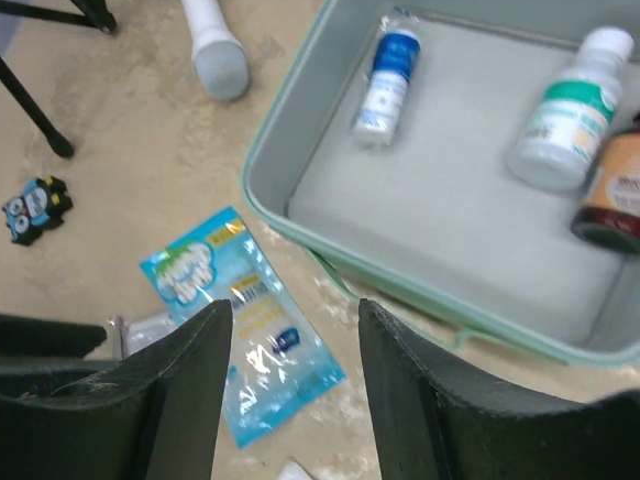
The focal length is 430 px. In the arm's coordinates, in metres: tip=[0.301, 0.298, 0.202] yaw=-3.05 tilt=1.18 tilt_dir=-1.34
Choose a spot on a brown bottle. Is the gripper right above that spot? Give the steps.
Brown bottle: at (607, 220)
Spot straight below the gripper: (377, 346)
Gap right in the picture ≈ 0.142 m
Gap up in the picture ≈ 0.063 m
Picture right, in the arm's axes = (cos(yaw), sin(yaw)) = (cos(-3.05), sin(-3.05)) = (-0.996, -0.091)
Picture up, in the arm's axes = (-sin(yaw), cos(yaw)) = (0.091, -0.996)
Move = gap right · picture right + gap up · picture up = 0.142 · (-0.996, -0.091) + 0.063 · (0.091, -0.996) = (-0.136, -0.076) m
Target = tip + move = (0.301, 0.298) + (-0.136, -0.076) = (0.165, 0.222) m
Length of the move = √((-0.136)² + (-0.076)²) = 0.156 m
Lined up (within 0.02 m)? 0.156 ≥ 0.02, so no
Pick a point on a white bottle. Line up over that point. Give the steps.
White bottle: at (553, 154)
Spot straight below the gripper: (377, 346)
Gap right in the picture ≈ 0.120 m
Gap up in the picture ≈ 0.106 m
Picture right, in the arm's axes = (cos(yaw), sin(yaw)) = (cos(-3.05), sin(-3.05)) = (-0.996, -0.091)
Picture up, in the arm's axes = (-sin(yaw), cos(yaw)) = (0.091, -0.996)
Move = gap right · picture right + gap up · picture up = 0.120 · (-0.996, -0.091) + 0.106 · (0.091, -0.996) = (-0.110, -0.116) m
Target = tip + move = (0.301, 0.298) + (-0.110, -0.116) = (0.191, 0.182) m
Length of the move = √((-0.110)² + (-0.116)²) = 0.160 m
Lined up before the move (within 0.02 m)? 0.160 ≥ 0.02, so no
